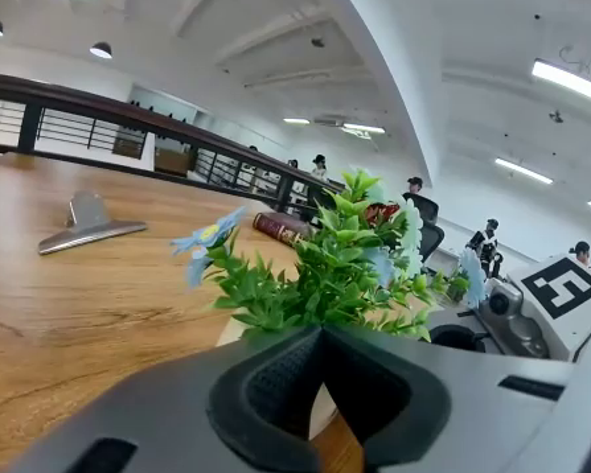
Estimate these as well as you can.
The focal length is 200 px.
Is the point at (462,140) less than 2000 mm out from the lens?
No.

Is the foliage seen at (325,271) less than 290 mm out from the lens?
Yes.

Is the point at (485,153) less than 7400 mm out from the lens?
Yes.

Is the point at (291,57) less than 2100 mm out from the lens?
No.

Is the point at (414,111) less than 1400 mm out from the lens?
No.

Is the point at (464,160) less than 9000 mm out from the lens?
Yes.

